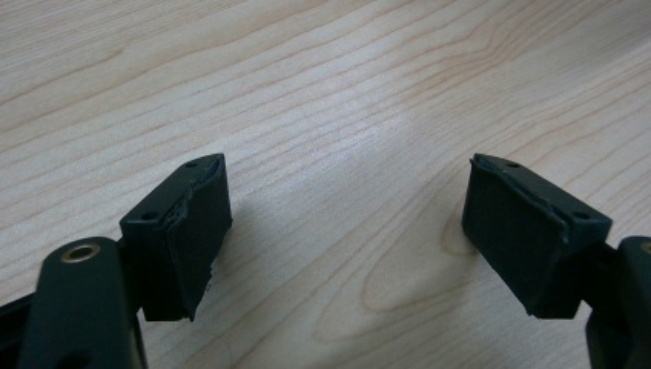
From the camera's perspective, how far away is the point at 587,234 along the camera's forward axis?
0.061 metres

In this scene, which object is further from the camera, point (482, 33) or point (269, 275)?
point (482, 33)

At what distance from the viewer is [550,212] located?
6.4cm

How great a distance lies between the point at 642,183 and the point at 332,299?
0.110 meters

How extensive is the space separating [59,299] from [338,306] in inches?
2.50

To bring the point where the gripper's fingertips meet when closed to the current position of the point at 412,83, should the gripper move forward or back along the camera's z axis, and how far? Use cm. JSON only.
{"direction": "forward", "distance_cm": 1.9}

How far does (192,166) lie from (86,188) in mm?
50

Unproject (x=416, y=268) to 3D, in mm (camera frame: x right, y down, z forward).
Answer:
(27, 25, 98)

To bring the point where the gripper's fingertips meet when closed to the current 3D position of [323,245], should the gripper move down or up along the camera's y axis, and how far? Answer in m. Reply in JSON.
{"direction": "down", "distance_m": 0.023}

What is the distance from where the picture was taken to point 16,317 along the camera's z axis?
0.192 ft

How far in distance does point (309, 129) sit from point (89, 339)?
87 millimetres

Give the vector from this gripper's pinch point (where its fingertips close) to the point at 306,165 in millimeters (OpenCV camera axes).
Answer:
(-11, -2, 4)

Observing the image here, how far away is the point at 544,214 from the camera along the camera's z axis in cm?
6.5

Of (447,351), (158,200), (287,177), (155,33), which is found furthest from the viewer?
(155,33)

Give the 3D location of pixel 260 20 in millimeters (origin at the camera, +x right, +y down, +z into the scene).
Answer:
(-28, -69, 140)

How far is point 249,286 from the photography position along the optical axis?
0.095m

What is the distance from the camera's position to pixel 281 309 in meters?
0.093

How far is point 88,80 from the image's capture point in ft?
0.411

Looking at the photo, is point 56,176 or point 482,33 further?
point 482,33

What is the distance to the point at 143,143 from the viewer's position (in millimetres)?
114

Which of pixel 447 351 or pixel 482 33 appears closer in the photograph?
pixel 447 351

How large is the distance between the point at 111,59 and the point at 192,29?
1.32 inches

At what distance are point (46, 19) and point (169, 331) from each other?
0.461 ft

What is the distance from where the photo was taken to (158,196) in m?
0.070

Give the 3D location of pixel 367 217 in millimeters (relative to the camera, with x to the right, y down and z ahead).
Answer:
(13, 10, 104)

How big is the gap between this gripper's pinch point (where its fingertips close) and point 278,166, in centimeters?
2.1

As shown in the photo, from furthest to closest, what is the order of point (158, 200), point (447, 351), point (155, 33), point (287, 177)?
point (155, 33), point (287, 177), point (447, 351), point (158, 200)
